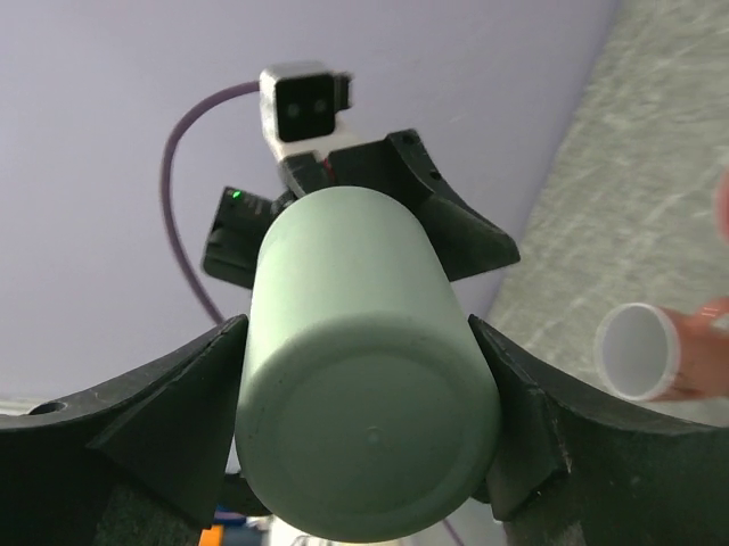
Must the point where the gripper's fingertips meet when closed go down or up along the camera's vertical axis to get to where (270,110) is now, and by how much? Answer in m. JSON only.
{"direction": "up", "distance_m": 0.115}

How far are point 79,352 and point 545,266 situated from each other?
0.79 metres

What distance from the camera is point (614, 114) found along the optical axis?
22.98 inches

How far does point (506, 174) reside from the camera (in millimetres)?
717

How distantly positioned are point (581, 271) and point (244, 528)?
8.761 ft

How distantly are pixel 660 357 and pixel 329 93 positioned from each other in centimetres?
35.4

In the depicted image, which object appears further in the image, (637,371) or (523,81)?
(523,81)

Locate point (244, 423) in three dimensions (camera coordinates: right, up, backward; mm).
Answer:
(-29, -34, -100)

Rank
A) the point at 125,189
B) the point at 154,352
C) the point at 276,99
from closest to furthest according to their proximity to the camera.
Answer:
the point at 276,99
the point at 125,189
the point at 154,352

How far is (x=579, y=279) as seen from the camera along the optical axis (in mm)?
602

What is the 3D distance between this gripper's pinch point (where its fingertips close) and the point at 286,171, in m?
0.14

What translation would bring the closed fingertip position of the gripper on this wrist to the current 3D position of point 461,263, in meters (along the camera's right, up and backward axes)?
(0.052, 0.022, -0.085)

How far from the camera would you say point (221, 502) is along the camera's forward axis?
0.50 m

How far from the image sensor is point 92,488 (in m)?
0.07

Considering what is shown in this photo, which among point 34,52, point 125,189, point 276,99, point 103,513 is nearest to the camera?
point 103,513

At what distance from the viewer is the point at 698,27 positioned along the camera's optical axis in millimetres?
481

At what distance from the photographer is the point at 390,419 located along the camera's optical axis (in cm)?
10.0

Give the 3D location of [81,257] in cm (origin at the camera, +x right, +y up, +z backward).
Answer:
(-45.5, 2.0, -69.2)

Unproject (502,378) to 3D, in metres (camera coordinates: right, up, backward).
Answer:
(0.030, -0.025, -0.105)

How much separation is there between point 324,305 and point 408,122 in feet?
1.99

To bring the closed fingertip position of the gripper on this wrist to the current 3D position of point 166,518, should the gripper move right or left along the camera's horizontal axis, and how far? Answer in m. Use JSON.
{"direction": "left", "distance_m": 0.037}

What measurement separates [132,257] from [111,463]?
718mm

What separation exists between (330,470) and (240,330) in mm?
52

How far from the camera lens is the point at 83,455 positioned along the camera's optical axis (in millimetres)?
65

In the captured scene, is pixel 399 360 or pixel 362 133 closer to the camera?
pixel 399 360

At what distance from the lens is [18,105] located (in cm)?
58.5
